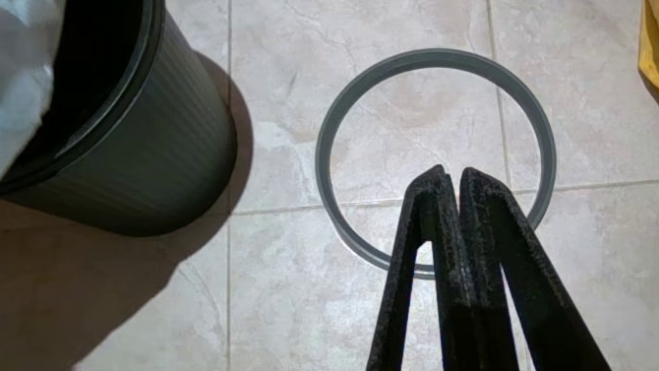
camera-to-point at (558, 186) distance: 64.8 centimeters
closest between the point at (613, 61) and the bin at (121, 113): the bin at (121, 113)
the point at (181, 87) range from camera: 54.6 centimeters
measured depth of the point at (501, 13): 71.3 centimeters
distance from the point at (181, 87) to the bin at (121, 113): 8.3 centimeters
sensor-to-point at (597, 176) distance: 64.4 centimeters
lens-to-point at (544, 55) distance: 69.0 centimeters
the point at (202, 1) range from camera: 77.7 centimeters
